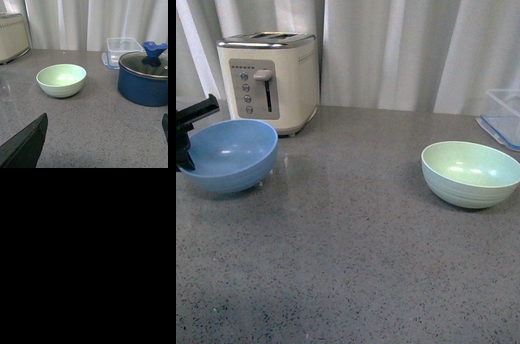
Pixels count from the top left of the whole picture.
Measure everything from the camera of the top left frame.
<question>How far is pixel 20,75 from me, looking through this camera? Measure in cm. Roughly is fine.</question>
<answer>about 51 cm</answer>
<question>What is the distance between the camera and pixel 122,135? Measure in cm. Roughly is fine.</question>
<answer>about 26 cm</answer>
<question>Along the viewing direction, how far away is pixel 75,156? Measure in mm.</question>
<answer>about 231 mm</answer>
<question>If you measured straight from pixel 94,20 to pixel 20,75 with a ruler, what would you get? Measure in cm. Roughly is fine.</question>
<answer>about 41 cm</answer>
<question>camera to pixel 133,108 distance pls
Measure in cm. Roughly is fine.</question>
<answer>about 33 cm</answer>
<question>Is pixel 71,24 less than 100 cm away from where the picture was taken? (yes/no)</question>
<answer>yes</answer>
